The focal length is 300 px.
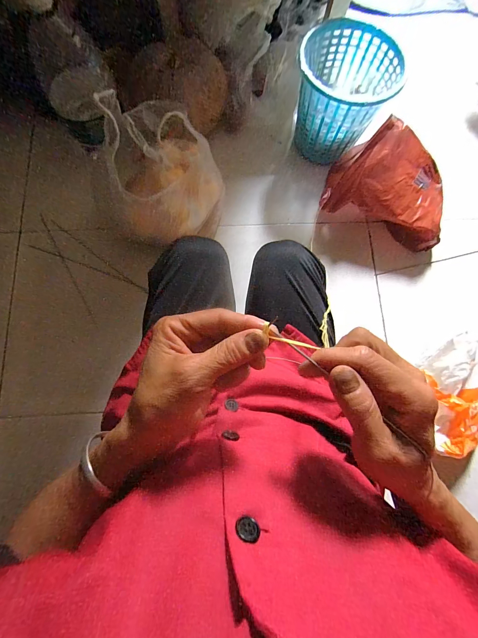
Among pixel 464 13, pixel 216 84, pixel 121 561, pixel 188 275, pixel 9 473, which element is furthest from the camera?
pixel 464 13

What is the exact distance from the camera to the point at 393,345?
789 millimetres

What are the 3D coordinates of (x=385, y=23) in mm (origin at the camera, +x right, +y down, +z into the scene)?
(595, -1201, 1204)

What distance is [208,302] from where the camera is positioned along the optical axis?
451 mm

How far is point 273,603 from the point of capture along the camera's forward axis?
6.30 inches

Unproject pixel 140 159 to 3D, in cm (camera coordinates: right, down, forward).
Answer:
(-22.3, -36.2, 67.2)

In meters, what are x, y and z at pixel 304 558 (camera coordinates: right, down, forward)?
(0.042, 0.155, 0.192)

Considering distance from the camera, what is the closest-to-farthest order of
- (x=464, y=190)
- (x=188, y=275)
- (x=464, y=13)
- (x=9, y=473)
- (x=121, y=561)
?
(x=121, y=561)
(x=188, y=275)
(x=9, y=473)
(x=464, y=190)
(x=464, y=13)

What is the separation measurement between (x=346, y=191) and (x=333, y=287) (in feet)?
0.838

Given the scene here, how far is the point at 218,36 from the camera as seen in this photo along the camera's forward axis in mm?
816

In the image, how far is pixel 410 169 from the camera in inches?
31.09

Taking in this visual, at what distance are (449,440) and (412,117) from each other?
3.444 feet

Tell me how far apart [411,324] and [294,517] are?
741mm

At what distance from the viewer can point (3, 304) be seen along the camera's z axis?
780 millimetres

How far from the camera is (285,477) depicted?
9.63 inches

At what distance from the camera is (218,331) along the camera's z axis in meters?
0.224

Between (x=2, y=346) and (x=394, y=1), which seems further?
(x=394, y=1)

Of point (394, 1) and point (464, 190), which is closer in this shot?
point (464, 190)

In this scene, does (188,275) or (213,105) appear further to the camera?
(213,105)

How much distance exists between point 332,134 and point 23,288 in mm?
937

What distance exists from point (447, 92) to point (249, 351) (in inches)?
53.41

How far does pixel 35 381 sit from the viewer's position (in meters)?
0.790

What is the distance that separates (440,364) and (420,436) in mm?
554
